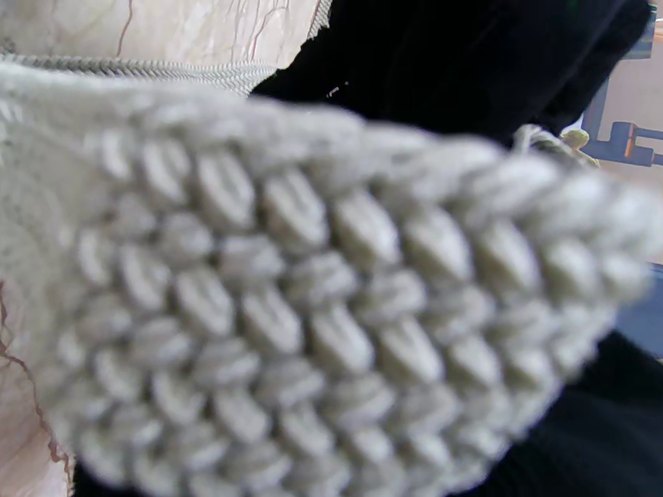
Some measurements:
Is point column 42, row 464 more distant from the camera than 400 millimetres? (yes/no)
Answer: No.
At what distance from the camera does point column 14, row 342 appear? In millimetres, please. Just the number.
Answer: 159
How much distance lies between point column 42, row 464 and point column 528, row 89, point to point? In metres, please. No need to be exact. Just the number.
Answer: 0.28
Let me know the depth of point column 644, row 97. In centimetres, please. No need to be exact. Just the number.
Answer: 42
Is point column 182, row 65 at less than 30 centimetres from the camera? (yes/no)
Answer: Yes.
